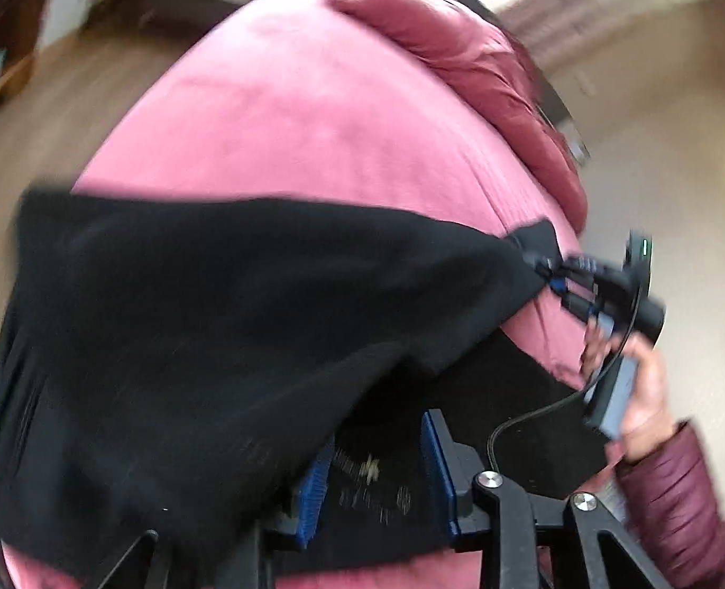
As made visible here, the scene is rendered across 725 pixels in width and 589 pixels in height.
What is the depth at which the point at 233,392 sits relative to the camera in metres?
0.149

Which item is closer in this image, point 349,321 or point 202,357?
point 202,357

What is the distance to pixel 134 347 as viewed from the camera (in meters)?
0.132

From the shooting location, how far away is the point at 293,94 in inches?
12.84

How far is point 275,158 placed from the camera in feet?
0.860

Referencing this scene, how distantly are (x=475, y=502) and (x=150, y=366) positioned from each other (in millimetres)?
152

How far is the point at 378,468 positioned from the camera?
18.1 cm

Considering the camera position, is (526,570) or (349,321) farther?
(349,321)

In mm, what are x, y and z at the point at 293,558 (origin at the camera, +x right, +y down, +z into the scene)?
(-38, 135, 125)

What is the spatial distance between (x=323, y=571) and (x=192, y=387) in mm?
123

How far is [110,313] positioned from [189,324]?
4.5 centimetres

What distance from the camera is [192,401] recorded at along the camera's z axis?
0.135 meters

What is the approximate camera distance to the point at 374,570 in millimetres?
146

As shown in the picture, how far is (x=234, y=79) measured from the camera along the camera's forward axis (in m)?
0.289

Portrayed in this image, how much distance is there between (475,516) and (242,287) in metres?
0.161

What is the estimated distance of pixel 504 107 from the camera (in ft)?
3.122

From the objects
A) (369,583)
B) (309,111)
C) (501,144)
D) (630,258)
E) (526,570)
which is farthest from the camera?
(501,144)

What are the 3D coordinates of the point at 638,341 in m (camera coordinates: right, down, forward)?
(0.287, 0.040, 0.247)

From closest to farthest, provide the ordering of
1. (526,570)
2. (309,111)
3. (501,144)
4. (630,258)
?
(526,570)
(630,258)
(309,111)
(501,144)

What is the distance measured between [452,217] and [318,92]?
0.242 m

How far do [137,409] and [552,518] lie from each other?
0.164 metres

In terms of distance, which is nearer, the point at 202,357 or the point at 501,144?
the point at 202,357

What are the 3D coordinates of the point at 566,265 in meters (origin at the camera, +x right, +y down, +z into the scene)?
(0.236, -0.040, 0.325)
